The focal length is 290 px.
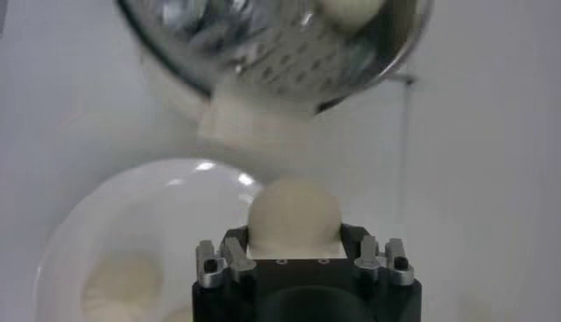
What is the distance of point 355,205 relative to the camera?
48.2 centimetres

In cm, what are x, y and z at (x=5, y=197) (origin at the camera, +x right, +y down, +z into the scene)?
(-31.0, 3.5, 32.0)

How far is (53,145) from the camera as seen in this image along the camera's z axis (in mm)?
337

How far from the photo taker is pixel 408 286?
14.7 cm

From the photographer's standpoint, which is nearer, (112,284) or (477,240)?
(112,284)

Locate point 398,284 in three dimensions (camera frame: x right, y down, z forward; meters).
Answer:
(0.059, 0.061, 0.147)

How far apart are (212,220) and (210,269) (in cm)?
25.1

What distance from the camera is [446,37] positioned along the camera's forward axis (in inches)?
22.67

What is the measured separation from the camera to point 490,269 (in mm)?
586

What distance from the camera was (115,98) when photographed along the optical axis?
14.31 inches

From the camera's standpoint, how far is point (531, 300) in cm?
62.5

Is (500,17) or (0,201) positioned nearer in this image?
(0,201)

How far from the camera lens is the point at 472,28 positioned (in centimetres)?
60.5

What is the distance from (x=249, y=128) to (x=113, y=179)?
20.6cm

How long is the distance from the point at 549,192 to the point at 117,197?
0.881 meters

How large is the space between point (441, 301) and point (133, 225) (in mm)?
545

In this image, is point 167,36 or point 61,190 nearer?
point 167,36
